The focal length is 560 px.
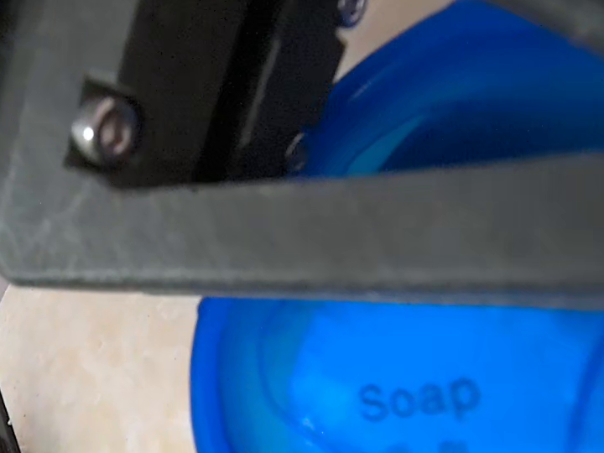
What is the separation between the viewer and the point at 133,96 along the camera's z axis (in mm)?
68

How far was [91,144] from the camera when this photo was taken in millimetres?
65

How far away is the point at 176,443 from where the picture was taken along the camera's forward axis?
309mm

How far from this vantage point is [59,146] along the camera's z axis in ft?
0.217

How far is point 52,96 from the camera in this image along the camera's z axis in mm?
66

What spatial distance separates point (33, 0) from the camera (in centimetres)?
6.9
